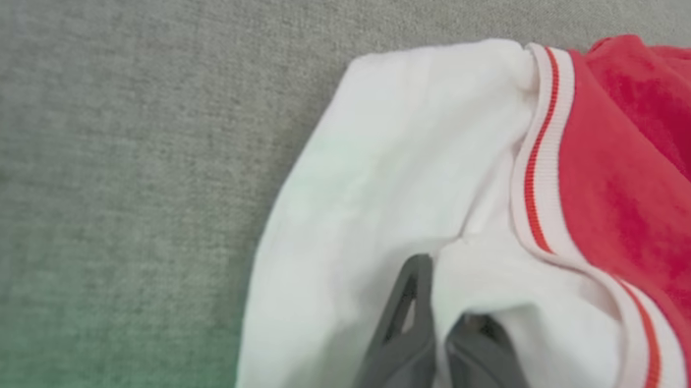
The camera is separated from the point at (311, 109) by 13 cm.
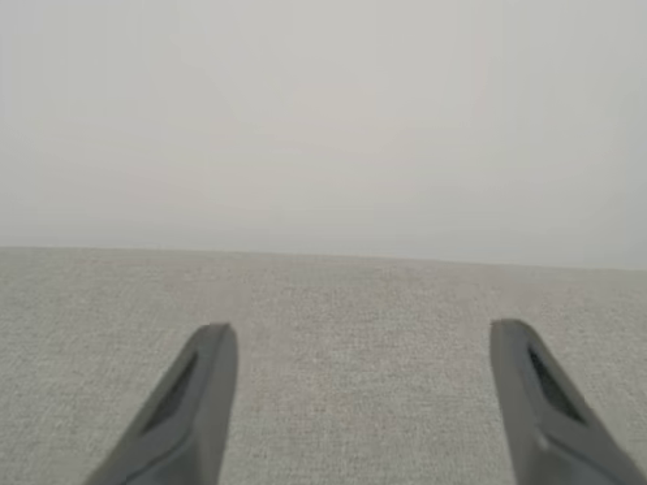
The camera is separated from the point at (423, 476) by 27 cm.
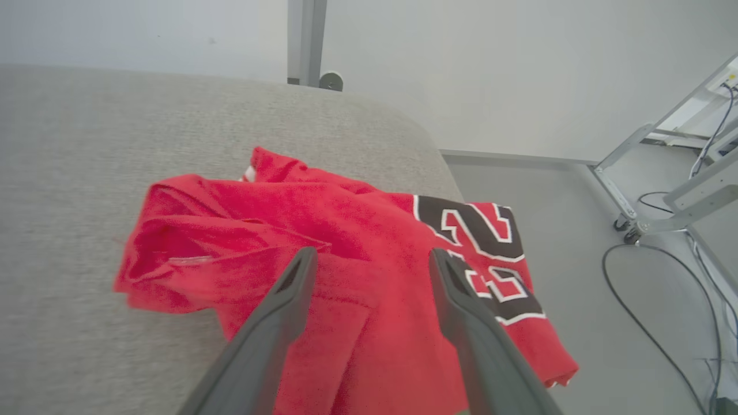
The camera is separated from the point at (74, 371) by 12 cm.
